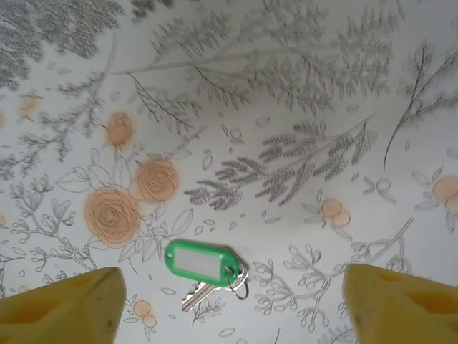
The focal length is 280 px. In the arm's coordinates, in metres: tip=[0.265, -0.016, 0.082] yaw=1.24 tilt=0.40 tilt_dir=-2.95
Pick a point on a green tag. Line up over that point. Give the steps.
Green tag: pixel (201, 264)
Spot straight below the gripper: (258, 221)
Offset right in the picture ≈ -0.035 m
Offset up in the picture ≈ -0.029 m
Picture right, in the arm's axes = (cos(yaw), sin(yaw)) = (cos(1.24), sin(1.24)) = (0.325, 0.946)
Picture up, in the arm's axes = (-sin(yaw), cos(yaw)) = (-0.946, 0.325)
Move = offset right × picture right + offset up × picture up = -0.035 × (0.325, 0.946) + (-0.029) × (-0.946, 0.325) = (0.016, -0.043) m
Target = tip + move = (0.265, -0.016) + (0.016, -0.043) = (0.281, -0.059) m
Distance to move = √(0.016² + (-0.043)²) = 0.046 m
Lined up before the move (within 0.02 m)? 0.046 ≥ 0.02, so no
